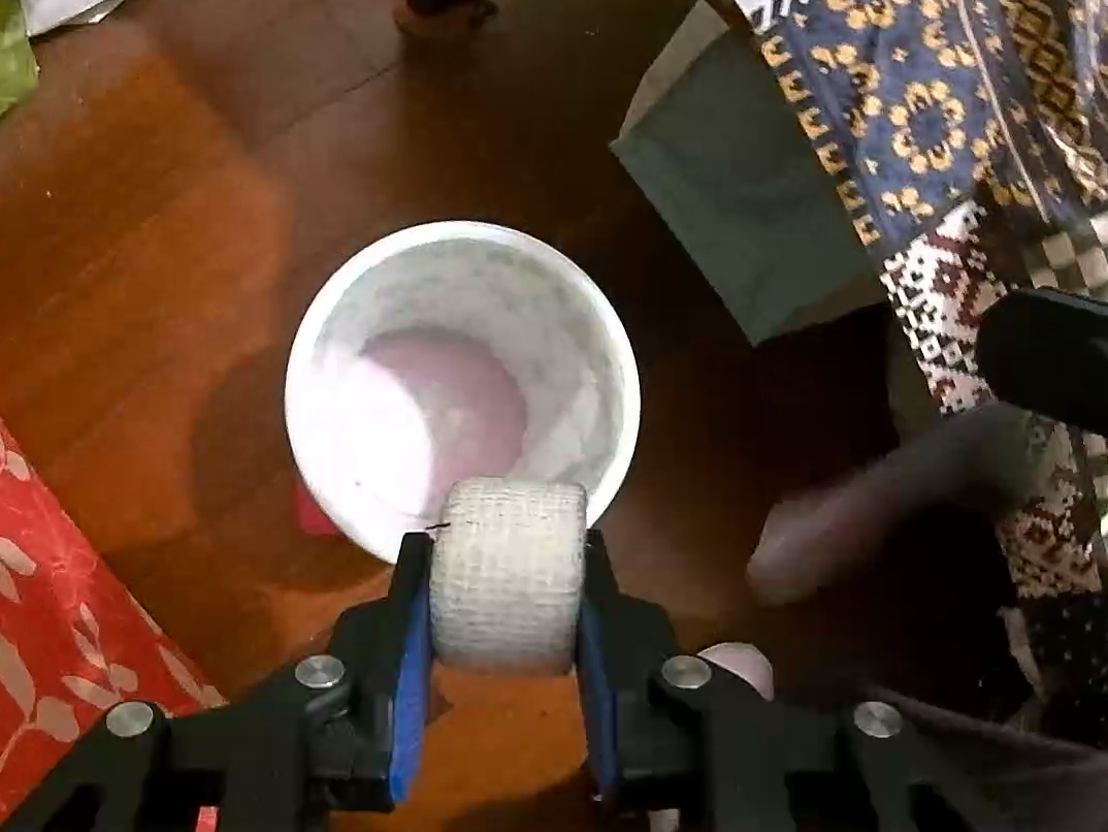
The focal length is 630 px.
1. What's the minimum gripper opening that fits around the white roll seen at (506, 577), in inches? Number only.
1.0
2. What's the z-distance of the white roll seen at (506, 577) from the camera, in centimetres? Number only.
10.0
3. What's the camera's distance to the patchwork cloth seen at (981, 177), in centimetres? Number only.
21.6
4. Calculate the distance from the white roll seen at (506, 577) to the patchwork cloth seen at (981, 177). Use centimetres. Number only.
27.8
